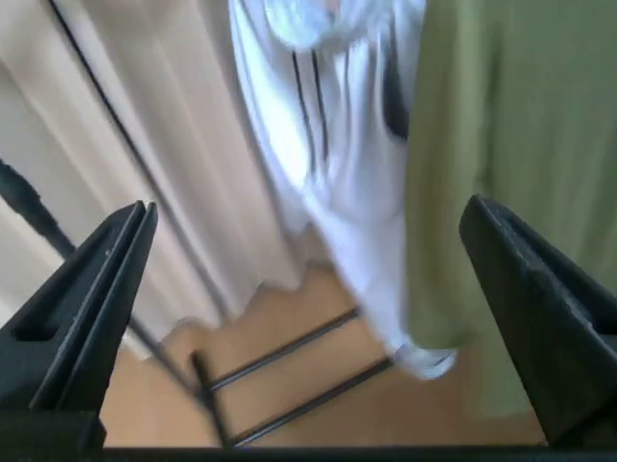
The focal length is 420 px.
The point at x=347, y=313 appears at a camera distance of 1.203 meters.
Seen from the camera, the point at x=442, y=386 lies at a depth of 1.060 meters.
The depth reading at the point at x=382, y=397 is 1.057 meters.
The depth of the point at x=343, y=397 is 1.064 meters.
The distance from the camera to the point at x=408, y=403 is 1.041 meters.
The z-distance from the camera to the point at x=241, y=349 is 1.178 meters.
